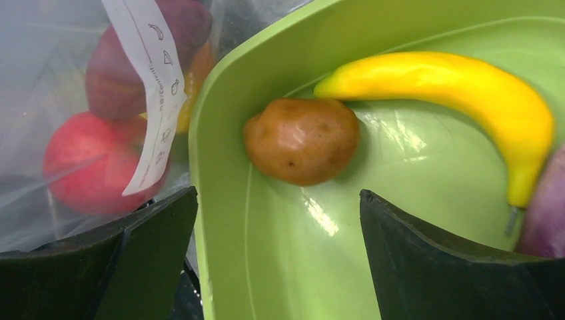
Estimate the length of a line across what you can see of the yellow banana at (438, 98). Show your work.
Physical size ≈ 12.4 cm
Endpoints: (365, 58), (545, 158)
Size in the image = √((545 − 365)² + (158 − 58)²) = 206 px
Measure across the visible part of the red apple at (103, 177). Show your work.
Physical size ≈ 6.1 cm
Endpoints: (100, 214), (108, 121)
Size in the image = √((108 − 100)² + (214 − 121)²) = 93 px
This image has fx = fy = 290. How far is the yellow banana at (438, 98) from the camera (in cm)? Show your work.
Depth = focal length × physical size ÷ size in the image = 290 × 12.4 ÷ 206 = 17.5 cm
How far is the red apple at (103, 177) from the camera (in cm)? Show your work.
Depth = focal length × physical size ÷ size in the image = 290 × 6.1 ÷ 93 = 19.0 cm
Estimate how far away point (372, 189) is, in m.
0.23
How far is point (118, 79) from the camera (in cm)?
16.2
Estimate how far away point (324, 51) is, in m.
0.21
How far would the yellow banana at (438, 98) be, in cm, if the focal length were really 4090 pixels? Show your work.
Depth = focal length × physical size ÷ size in the image = 4090 × 12.4 ÷ 206 = 246.2 cm
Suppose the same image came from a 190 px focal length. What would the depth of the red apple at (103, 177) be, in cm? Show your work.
Depth = focal length × physical size ÷ size in the image = 190 × 6.1 ÷ 93 = 12.5 cm
